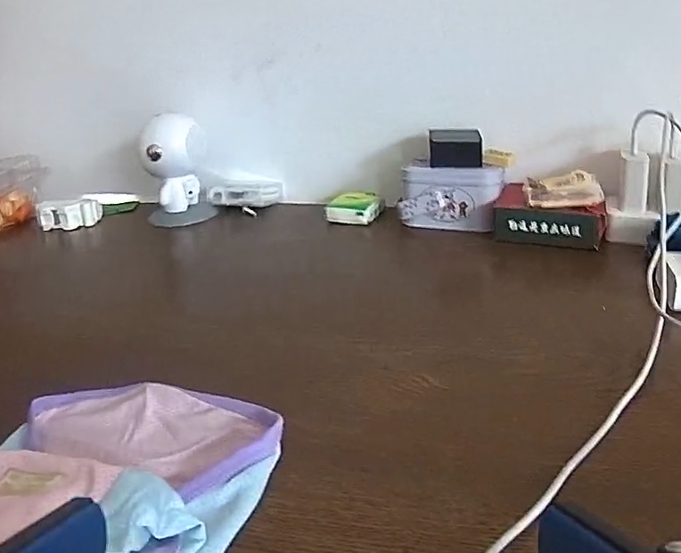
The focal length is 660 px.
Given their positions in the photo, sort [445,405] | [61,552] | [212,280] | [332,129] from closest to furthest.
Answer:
[61,552] → [445,405] → [212,280] → [332,129]

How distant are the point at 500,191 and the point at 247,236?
26.4 cm

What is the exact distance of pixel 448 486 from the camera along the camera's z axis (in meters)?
0.31

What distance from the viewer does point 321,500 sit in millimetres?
308

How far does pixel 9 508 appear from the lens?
0.25 metres

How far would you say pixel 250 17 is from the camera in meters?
0.73

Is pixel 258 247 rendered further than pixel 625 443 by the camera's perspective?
Yes

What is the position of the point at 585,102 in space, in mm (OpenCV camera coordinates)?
(252, -184, 640)

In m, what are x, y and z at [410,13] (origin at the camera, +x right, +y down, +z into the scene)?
(0.075, -0.284, 0.672)

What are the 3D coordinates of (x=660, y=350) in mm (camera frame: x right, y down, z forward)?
(218, 46, 413)

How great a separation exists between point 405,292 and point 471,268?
0.246 feet

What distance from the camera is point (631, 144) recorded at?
0.61 metres

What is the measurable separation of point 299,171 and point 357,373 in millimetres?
423

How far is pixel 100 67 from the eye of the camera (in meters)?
0.83

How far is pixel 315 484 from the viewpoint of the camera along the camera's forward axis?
1.044 ft

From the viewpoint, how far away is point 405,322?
47.8 cm

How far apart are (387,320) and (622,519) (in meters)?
0.25

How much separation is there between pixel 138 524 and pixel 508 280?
0.37 meters

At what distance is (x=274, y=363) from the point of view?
1.437ft

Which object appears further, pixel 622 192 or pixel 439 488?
pixel 622 192

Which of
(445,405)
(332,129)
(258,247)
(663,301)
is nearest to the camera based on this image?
(445,405)

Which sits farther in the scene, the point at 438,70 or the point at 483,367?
the point at 438,70

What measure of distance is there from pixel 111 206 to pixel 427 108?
0.43 metres
